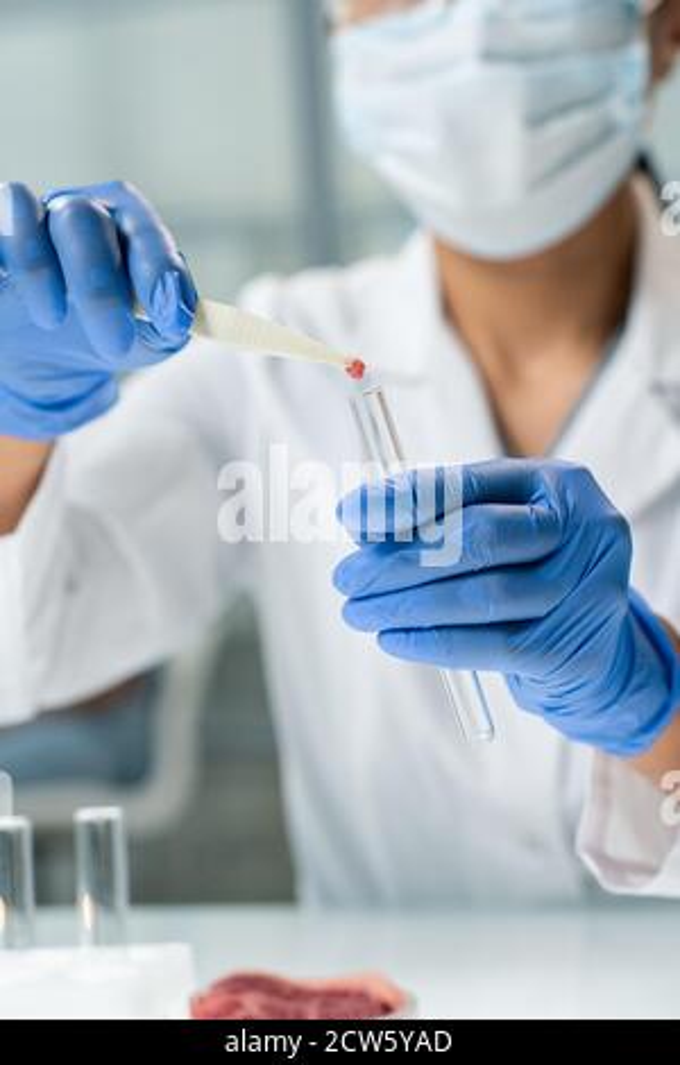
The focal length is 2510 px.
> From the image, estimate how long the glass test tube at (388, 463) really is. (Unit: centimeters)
14.5
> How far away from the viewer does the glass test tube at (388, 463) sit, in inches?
38.1
